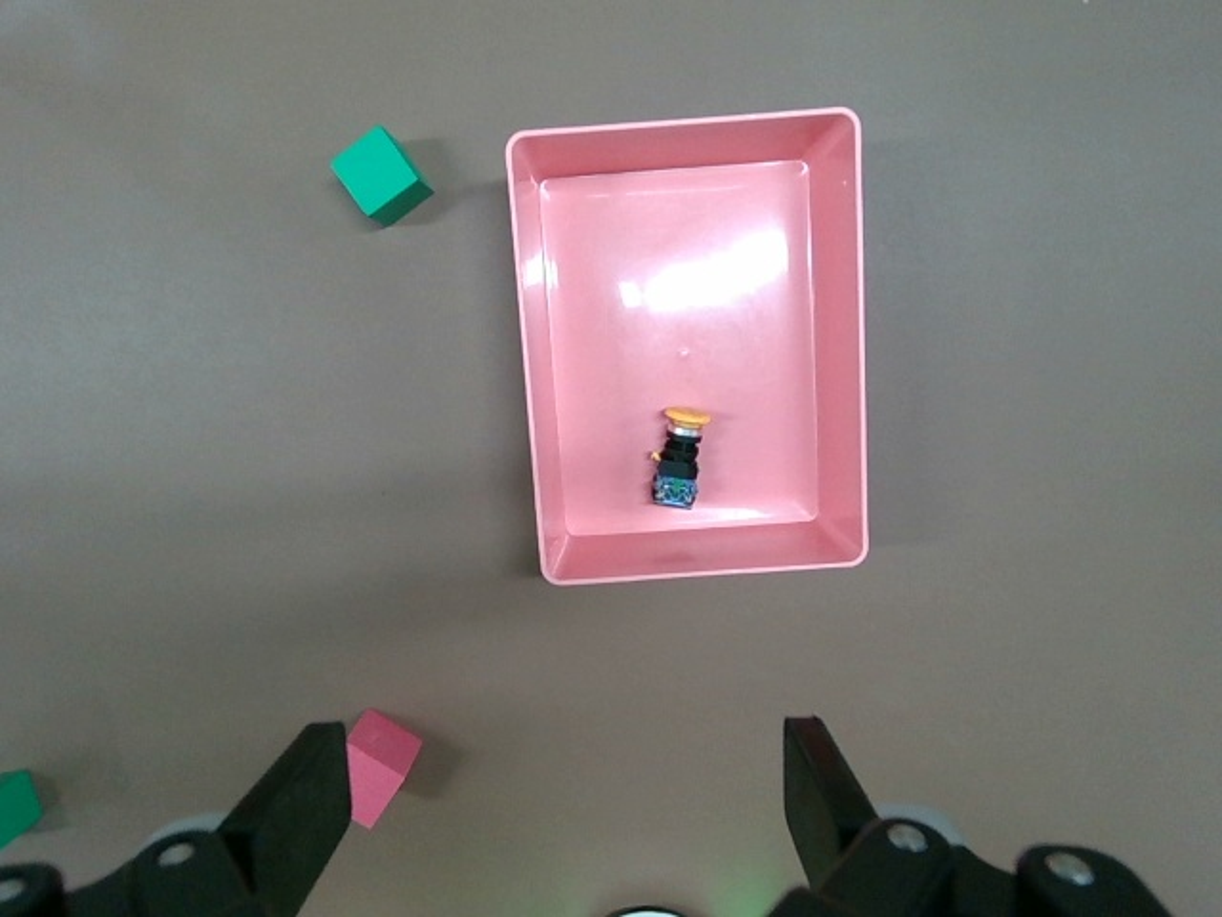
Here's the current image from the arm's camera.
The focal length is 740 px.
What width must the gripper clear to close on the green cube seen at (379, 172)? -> 0.055 m
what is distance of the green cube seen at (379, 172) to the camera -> 0.550 m
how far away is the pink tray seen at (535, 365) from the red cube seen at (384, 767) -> 0.369 m
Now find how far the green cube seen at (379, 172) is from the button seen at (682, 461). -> 0.321 m
